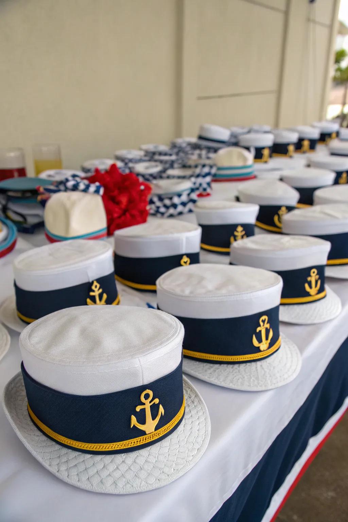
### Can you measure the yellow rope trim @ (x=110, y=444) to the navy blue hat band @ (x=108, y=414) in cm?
3.4 centimeters

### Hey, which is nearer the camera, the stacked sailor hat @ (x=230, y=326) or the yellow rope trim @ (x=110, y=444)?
The yellow rope trim

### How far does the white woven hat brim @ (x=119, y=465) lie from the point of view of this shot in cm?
58.8 centimeters

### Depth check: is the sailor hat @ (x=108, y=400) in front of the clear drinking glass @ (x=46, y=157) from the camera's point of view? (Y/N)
Y

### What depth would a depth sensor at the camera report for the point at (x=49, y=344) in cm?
60.5 centimeters

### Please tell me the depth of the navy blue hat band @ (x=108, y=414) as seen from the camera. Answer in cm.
58.8 centimeters

